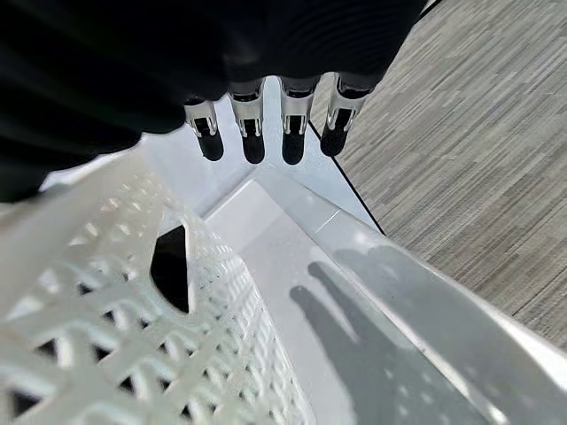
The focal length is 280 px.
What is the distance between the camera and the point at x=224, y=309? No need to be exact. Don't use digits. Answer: fourteen centimetres
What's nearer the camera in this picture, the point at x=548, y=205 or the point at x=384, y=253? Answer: the point at x=384, y=253
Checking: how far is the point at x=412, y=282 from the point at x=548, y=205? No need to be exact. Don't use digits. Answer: one hundred six centimetres
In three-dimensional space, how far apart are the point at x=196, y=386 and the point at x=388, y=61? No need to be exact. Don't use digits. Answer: eleven centimetres
